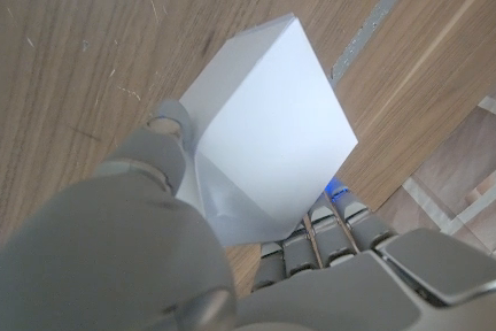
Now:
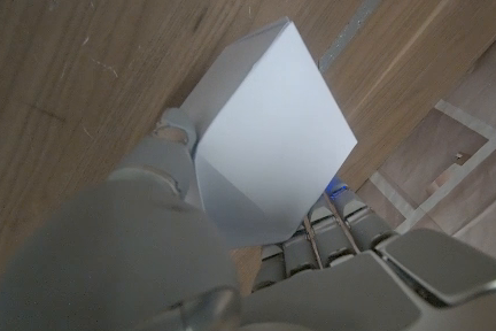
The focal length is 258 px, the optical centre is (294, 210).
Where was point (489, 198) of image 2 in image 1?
out of view
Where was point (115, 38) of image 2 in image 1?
[136, 67]
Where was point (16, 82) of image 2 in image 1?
[62, 111]
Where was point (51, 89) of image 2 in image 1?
[88, 114]
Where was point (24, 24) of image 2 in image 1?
[65, 64]
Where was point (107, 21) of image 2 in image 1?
[128, 53]
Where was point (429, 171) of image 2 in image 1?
[470, 177]
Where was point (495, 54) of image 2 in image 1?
out of view
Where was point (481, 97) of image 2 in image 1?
out of view
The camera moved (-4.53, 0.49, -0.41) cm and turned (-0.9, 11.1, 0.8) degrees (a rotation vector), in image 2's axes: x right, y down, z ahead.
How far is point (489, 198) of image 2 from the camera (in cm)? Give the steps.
Same point in image 1: out of view, so can't triangulate
Depth ≈ 38.3 cm
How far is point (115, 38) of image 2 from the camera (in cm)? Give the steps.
Same point in image 1: (136, 67)
Lens distortion: small, but non-square pixels can throw off triangulation
Depth ≈ 20.2 cm
